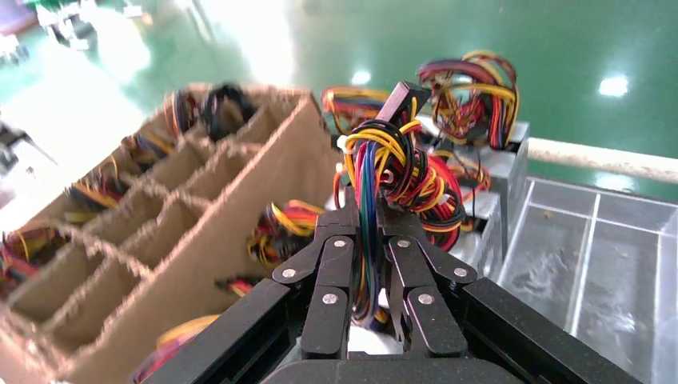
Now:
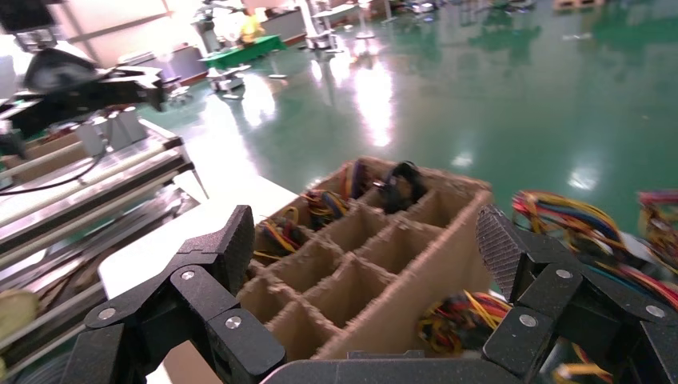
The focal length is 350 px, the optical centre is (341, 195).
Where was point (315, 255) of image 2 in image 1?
[143, 203]
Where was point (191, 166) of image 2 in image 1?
[26, 136]
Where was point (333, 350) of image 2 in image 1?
[137, 299]
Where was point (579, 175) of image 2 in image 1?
hidden
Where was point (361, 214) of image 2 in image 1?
[190, 147]
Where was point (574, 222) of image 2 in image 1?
[370, 111]
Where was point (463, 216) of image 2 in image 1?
[280, 129]
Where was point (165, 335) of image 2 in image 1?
on the gripper
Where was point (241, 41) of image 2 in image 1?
out of view
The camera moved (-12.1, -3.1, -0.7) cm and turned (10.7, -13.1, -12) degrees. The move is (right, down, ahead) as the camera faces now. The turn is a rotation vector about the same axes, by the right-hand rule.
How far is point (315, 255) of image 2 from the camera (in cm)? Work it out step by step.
Match in image 1: (143, 203)
Lens distortion: small
With the camera's turn undone = (143, 203) rotated by (-10.7, 13.1, 12) degrees = (232, 235)
Shift in x = 232 − 315 = -83 px
Pixels from centre = 232 − 341 = -109 px
Depth = (focal length × move right − pixels from centre × move ahead) ÷ shift = (350 × (-12.1) − (-109) × (-0.7)) ÷ (-83) = (-4235 − 76.3) ÷ (-83) = -4311.3 ÷ (-83) = 51.9 cm
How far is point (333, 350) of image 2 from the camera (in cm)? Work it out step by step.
Match in image 1: (137, 299)
Lens distortion: small
With the camera's turn undone = (137, 299) rotated by (-10.7, 13.1, 12) degrees = (202, 323)
Shift in x = 202 − 333 = -131 px
Pixels from centre = 202 − 341 = -139 px
Depth = (focal length × move right − pixels from centre × move ahead) ÷ shift = (350 × (-12.1) − (-139) × (-0.7)) ÷ (-131) = (-4235 − 97.3) ÷ (-131) = -4332.3 ÷ (-131) = 33.1 cm
